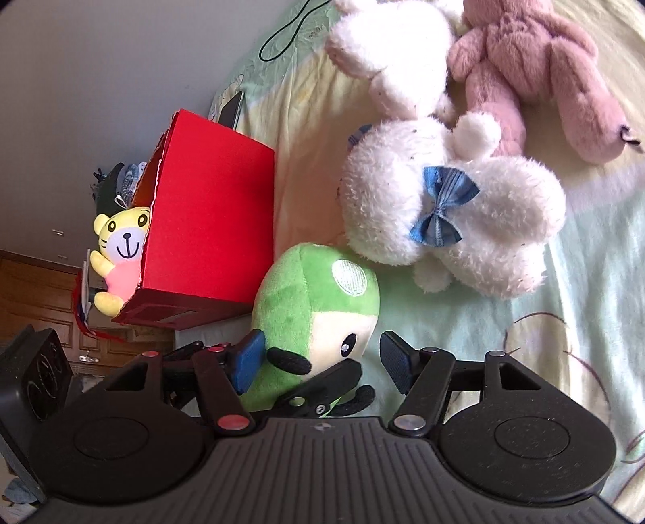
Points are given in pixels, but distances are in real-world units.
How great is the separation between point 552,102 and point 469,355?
0.162m

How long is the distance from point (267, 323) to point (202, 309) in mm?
161

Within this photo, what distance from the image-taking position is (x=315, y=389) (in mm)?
142

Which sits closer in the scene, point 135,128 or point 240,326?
point 240,326

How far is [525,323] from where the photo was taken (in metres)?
0.130

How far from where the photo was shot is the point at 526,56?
0.354ft

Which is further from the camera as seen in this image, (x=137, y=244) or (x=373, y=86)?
(x=137, y=244)

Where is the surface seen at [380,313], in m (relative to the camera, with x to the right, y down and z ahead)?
(0.037, 0.034, 0.198)

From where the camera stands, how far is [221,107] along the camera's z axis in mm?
556

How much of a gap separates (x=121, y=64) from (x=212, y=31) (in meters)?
0.260

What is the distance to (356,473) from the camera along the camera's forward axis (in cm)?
4.3

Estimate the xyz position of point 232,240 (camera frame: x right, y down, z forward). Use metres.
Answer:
(-0.088, -0.021, 0.274)

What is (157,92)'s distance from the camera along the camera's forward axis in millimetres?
618

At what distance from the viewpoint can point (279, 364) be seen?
142mm

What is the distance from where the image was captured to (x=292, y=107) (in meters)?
0.336

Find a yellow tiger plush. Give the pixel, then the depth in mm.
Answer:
(120, 250), 373 mm

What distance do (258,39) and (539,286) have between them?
2.272 ft

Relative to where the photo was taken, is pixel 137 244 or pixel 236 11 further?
pixel 236 11
